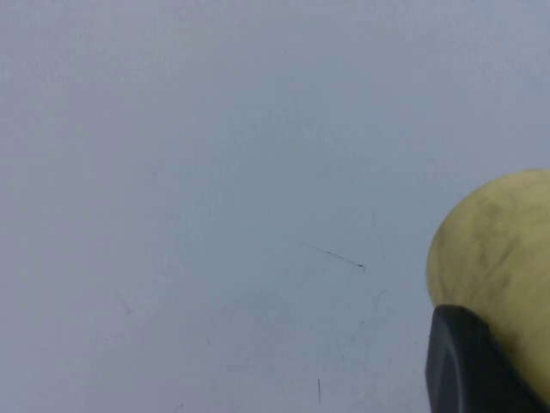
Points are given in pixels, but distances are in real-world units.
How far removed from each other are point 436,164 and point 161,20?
0.966 ft

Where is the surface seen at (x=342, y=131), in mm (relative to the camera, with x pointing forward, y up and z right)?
(513, 79, 64)

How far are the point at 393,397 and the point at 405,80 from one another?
33.1 cm

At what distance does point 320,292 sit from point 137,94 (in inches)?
10.24

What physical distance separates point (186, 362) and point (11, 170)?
0.794 feet

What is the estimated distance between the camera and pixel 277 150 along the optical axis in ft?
1.660

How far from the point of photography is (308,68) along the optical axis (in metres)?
0.496

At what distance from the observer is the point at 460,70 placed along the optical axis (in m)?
0.517

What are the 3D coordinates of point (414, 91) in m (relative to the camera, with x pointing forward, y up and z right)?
(0.516, 0.118, 0.135)

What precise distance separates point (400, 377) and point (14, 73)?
1.560ft

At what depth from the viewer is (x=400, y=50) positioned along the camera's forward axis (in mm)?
508

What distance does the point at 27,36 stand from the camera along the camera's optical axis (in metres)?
0.443

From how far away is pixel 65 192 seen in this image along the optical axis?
474 mm

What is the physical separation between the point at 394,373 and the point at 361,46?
0.338m

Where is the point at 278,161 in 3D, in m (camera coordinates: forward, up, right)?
(0.508, 0.049, 0.001)

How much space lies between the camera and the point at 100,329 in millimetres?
499

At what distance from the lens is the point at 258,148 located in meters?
0.503

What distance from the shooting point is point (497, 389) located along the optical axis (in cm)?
8.1
